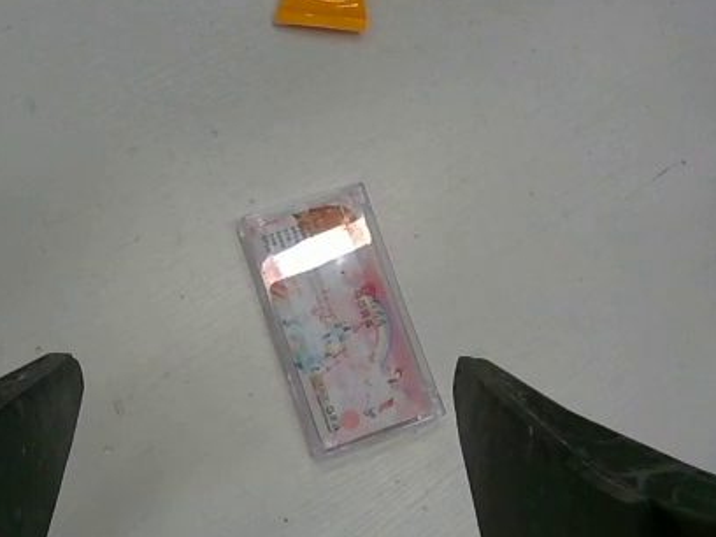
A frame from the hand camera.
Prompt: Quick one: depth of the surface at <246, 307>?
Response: 322 mm.

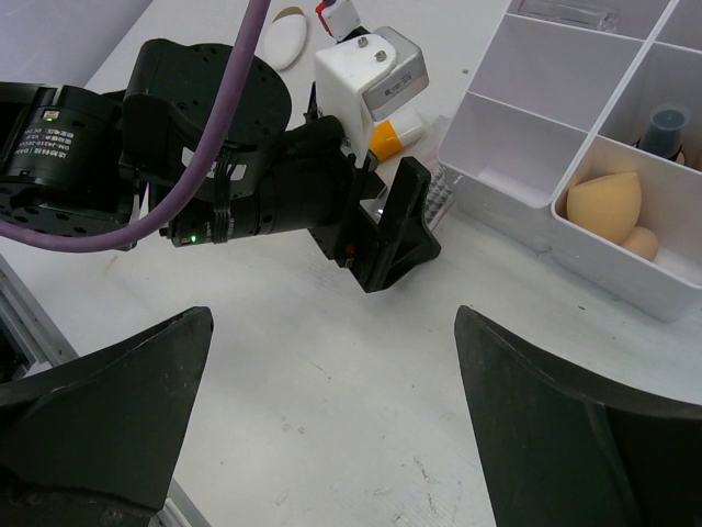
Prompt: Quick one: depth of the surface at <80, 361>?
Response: 94 mm.

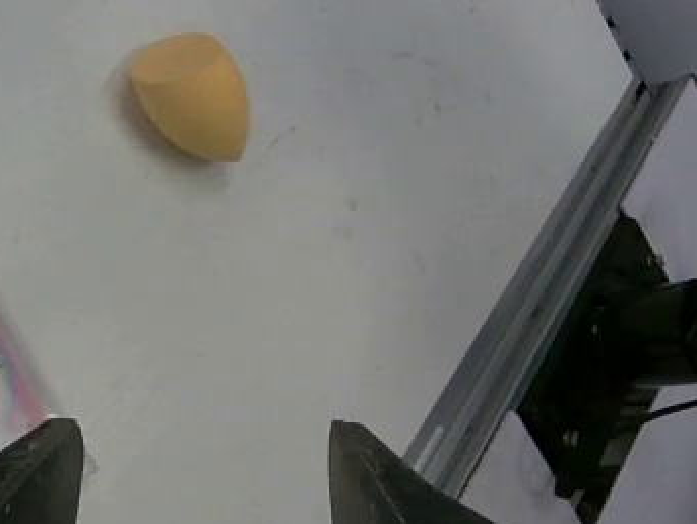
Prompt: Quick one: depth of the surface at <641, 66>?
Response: 723 mm.

